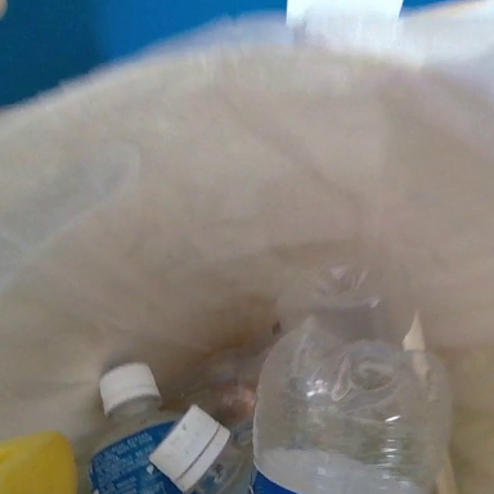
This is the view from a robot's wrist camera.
[request] Would you say the gripper sits to the left of the Pocari Sweat bottle at x=198, y=456? Yes or no?
[reply] No.
[request] hand left of the bin at x=133, y=216? Yes or no?
[reply] No.
